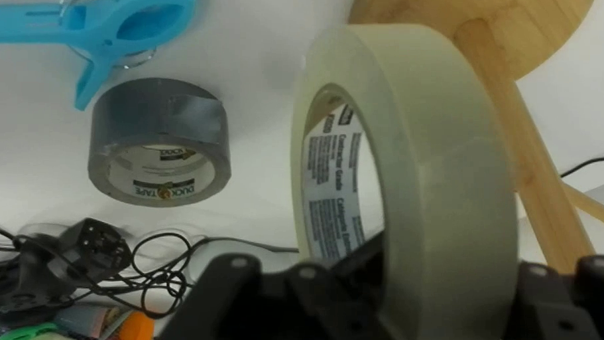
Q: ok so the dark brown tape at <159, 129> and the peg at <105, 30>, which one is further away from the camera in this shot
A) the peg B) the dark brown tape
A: B
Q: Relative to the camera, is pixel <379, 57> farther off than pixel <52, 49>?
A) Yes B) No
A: B
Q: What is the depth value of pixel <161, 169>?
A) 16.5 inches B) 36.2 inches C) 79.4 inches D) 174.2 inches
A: A
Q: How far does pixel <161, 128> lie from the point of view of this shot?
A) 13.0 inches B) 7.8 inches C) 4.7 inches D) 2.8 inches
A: A
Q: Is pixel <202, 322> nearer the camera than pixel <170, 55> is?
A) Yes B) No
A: A
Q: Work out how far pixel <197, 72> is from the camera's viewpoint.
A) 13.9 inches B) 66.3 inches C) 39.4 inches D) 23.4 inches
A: A
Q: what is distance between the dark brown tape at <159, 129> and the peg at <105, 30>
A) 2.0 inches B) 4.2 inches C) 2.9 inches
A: C
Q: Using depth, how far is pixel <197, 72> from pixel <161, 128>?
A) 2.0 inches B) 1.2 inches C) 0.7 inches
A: A
